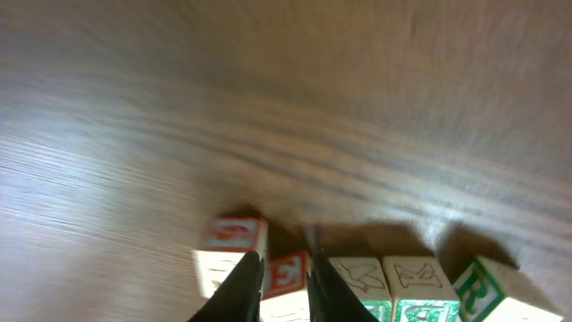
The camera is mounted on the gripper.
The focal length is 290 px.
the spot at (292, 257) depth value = 6.8 in
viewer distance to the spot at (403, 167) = 6.0 in
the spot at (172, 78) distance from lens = 5.7 in
